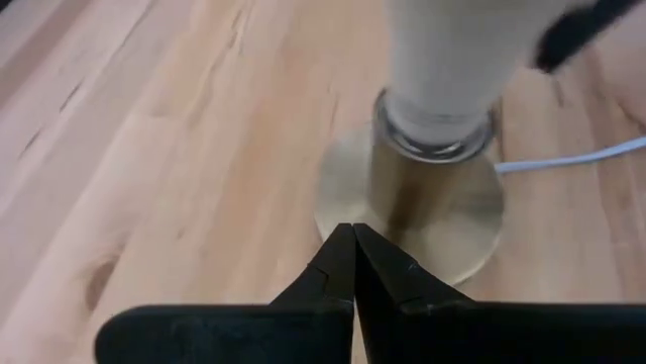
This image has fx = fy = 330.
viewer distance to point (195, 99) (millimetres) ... 229
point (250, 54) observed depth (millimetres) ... 246
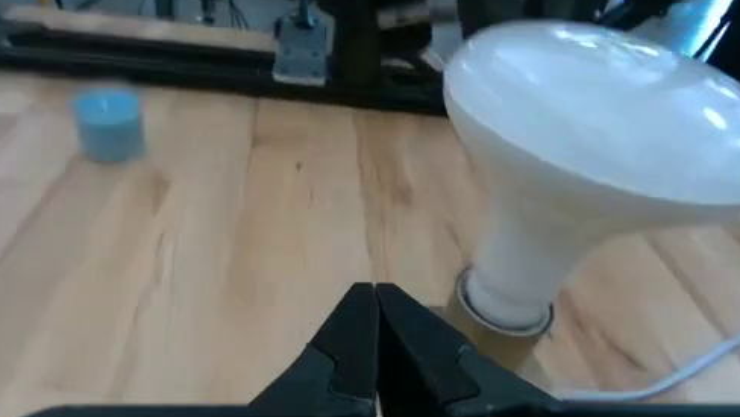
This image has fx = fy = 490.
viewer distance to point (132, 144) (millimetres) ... 360
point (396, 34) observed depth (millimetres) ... 320
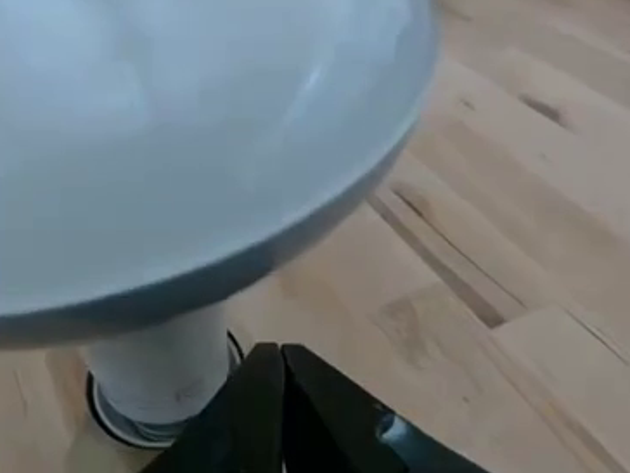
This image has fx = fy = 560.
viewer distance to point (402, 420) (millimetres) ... 76
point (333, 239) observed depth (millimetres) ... 279
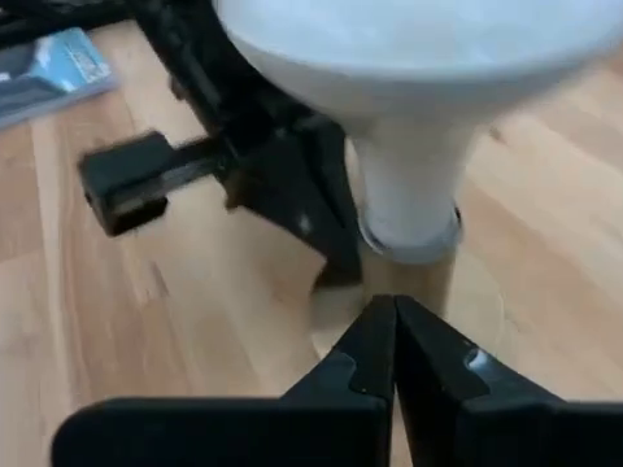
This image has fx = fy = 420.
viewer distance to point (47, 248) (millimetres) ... 284
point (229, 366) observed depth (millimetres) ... 212
